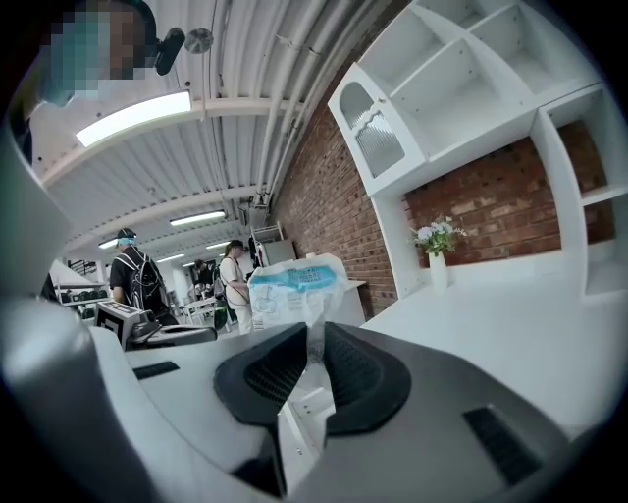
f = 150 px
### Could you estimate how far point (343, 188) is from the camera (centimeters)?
124.6 centimeters

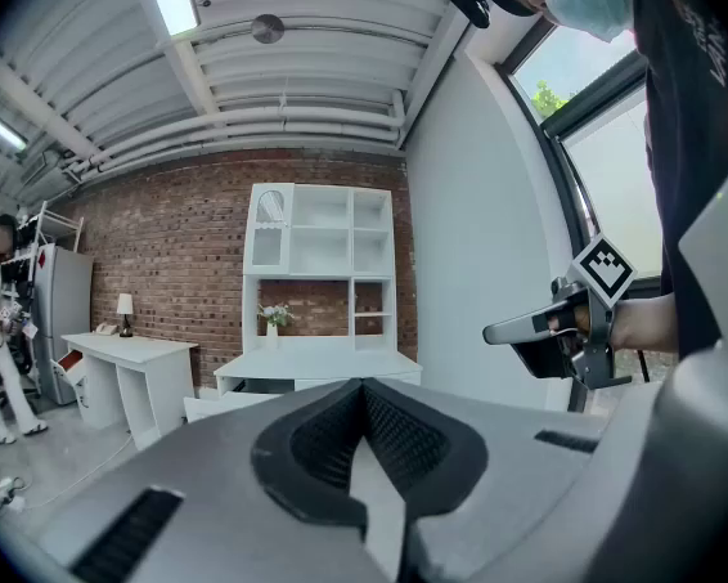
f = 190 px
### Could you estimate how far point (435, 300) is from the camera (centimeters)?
143.6 centimeters

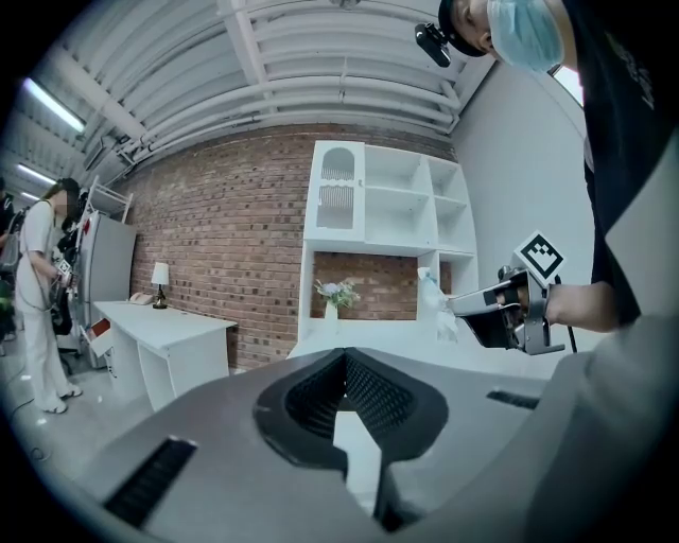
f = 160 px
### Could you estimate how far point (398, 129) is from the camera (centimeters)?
125.6 centimeters

